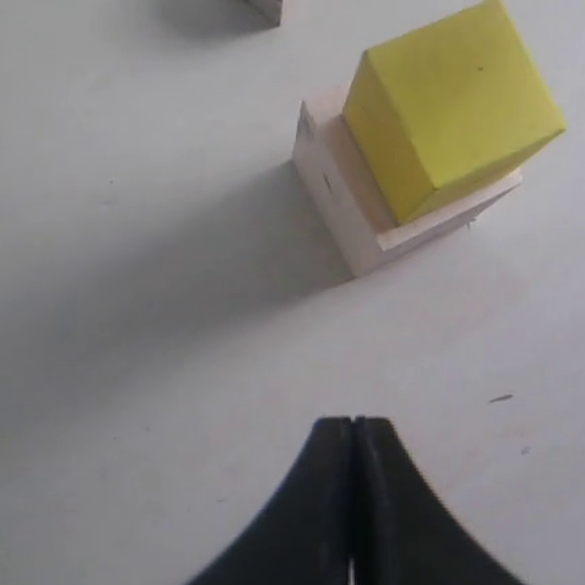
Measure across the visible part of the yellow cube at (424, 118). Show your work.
Actual span: about 8.0 cm
Opposite edges: (361, 151), (532, 63)
Span in pixels = sqrt((532 - 361)^2 + (151 - 63)^2) = 192 px
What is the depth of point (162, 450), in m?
0.344
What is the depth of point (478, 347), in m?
0.381
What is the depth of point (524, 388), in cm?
38.1
